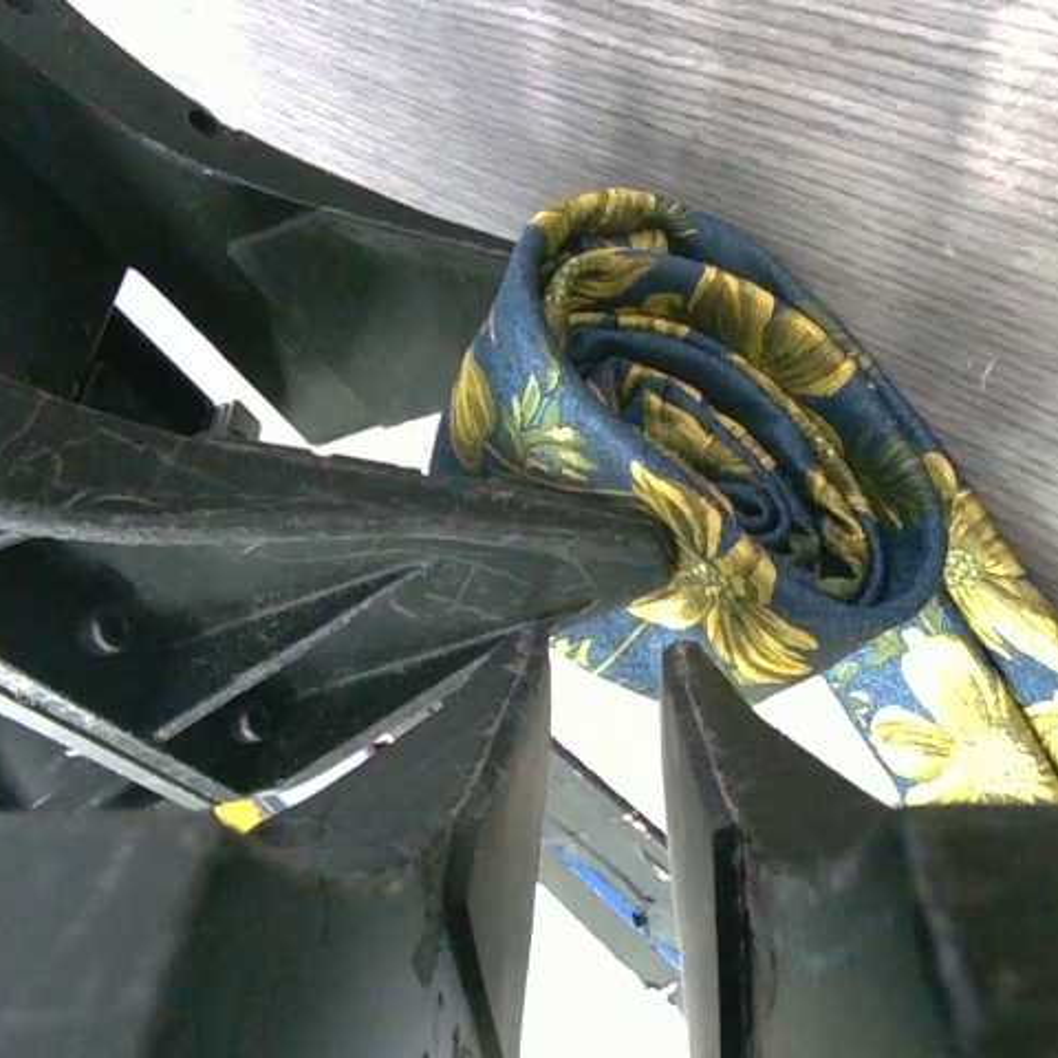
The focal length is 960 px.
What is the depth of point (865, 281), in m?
0.146
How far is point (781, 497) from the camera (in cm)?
14.6
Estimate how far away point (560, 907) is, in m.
0.399
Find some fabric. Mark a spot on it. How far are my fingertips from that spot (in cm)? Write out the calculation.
Where the fingertips would meet: pixel (601, 656), depth ≈ 14.9 cm
Fabric: pixel (668, 391), depth ≈ 14.6 cm
Forward = object depth - fingertip depth = 14.6 - 14.9 = -0.3 cm
Right of the fingertips ≈ 1.0 cm
Down from the fingertips ≈ -4.1 cm
Straight-line distance = √(forward² + right² + down²) = √((-0.3)² + 1.0² + (-4.1)²) = 4.2 cm
